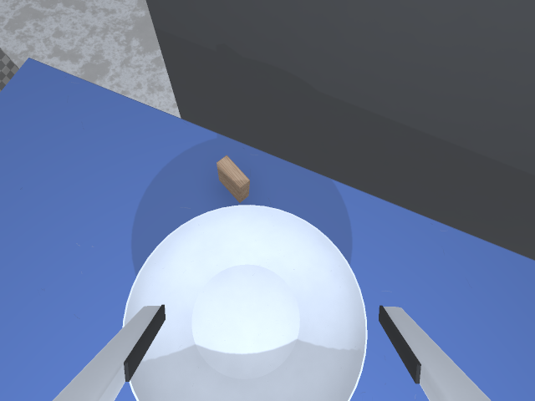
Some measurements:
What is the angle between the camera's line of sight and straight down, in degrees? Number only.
19
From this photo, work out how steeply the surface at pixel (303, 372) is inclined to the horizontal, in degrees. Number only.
45
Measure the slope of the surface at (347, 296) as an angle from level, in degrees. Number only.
67
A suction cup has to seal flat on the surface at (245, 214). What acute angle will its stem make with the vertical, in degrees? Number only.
72
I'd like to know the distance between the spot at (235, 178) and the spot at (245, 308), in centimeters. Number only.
15.6
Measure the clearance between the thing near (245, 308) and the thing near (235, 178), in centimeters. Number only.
3.2
